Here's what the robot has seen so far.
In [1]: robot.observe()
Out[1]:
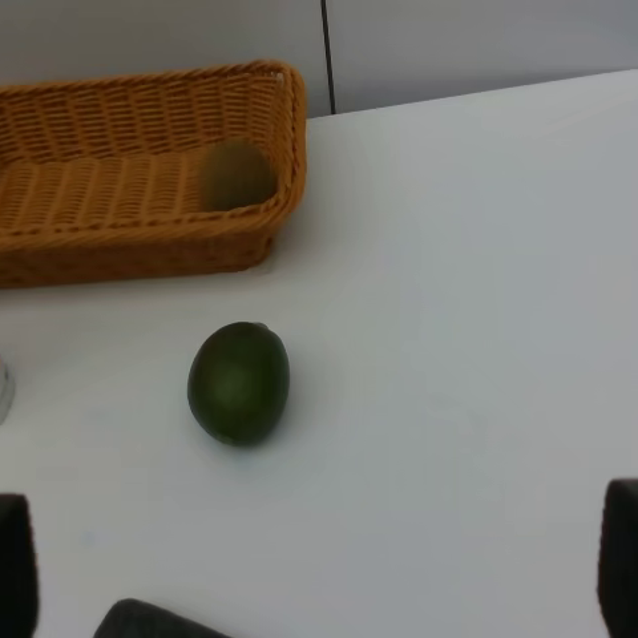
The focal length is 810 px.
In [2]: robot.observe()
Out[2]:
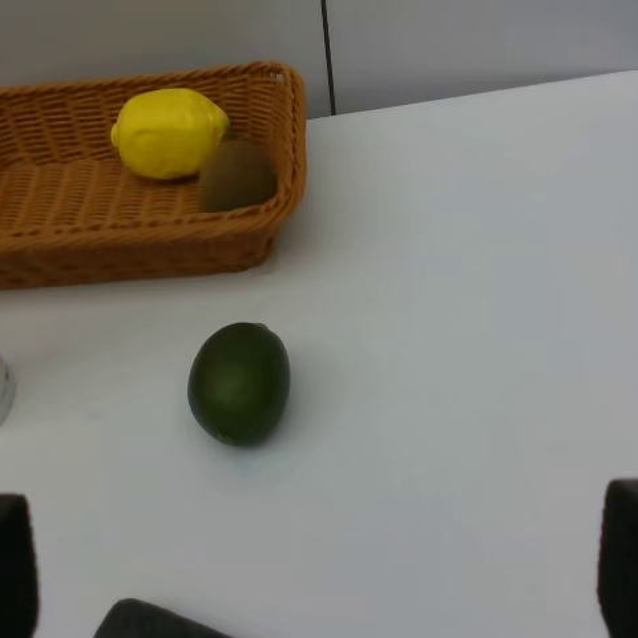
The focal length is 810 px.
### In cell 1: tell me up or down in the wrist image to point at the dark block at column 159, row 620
Down

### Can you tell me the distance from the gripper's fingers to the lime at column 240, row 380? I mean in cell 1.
311 mm

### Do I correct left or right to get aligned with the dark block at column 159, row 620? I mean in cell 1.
Left

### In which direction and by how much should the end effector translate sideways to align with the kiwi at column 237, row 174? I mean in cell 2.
27 mm left

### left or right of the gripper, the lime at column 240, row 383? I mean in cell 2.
Left

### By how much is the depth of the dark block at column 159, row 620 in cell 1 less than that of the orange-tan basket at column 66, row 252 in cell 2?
131 mm

